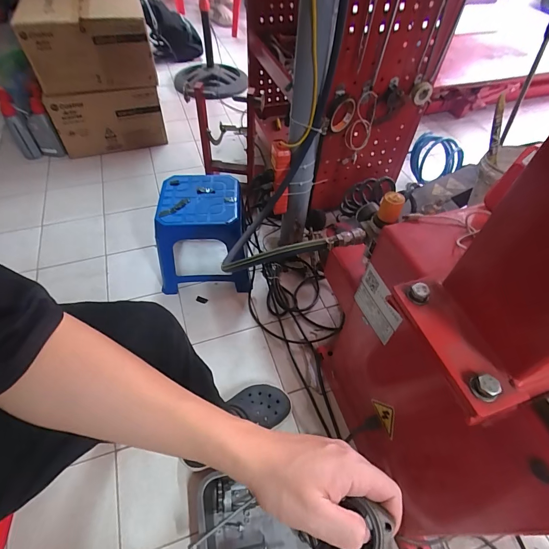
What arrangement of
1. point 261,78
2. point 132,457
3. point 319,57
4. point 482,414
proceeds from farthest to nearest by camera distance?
point 261,78
point 132,457
point 319,57
point 482,414

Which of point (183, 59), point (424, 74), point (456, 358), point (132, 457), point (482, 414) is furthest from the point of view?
point (183, 59)

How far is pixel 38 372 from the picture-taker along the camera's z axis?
0.257m

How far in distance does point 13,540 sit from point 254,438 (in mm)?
706

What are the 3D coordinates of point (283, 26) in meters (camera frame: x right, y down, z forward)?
(0.033, -0.940, 1.259)

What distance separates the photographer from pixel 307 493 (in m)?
0.230

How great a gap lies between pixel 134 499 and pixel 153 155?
1.348 meters

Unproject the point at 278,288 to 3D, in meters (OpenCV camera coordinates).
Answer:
(0.014, 0.044, 1.032)

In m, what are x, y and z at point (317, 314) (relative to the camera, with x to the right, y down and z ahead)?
(0.126, 0.117, 0.977)

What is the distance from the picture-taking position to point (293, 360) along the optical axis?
2.896ft

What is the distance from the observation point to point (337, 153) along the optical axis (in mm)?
1008

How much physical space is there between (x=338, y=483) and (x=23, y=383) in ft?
0.822

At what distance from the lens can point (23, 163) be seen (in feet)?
4.839

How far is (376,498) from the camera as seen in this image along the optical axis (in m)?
0.247

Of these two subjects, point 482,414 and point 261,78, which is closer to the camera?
point 482,414

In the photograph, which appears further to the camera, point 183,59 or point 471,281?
point 183,59

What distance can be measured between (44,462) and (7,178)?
1.566 meters

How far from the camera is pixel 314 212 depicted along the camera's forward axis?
1110 mm

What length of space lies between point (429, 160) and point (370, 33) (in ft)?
3.600

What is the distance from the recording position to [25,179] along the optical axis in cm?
144.4

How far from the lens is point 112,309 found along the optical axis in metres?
0.387

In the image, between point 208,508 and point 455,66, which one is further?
point 455,66

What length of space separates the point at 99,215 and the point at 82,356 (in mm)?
1119
